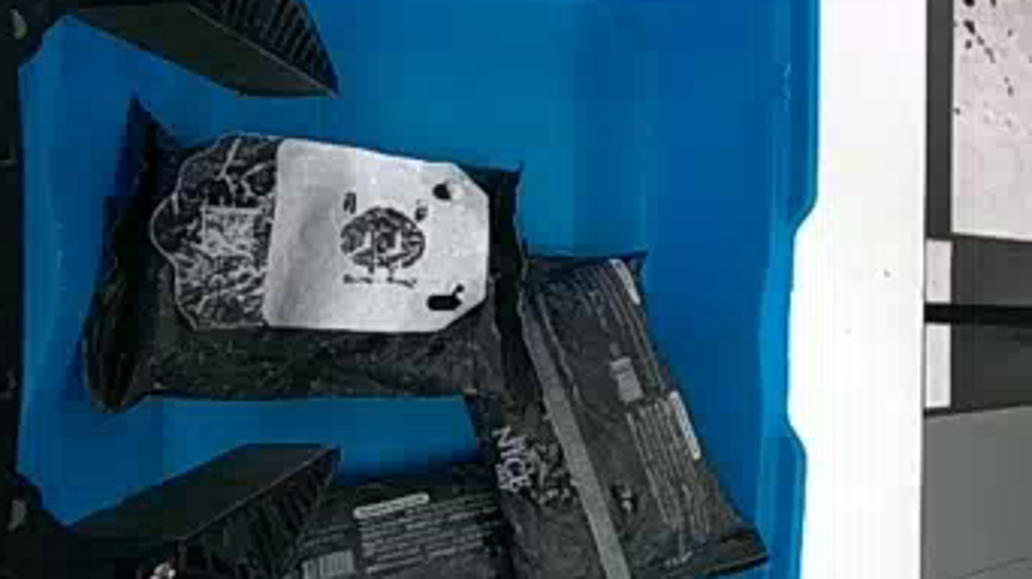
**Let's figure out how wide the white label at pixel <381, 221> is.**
Around 6.3 centimetres, I'd say.

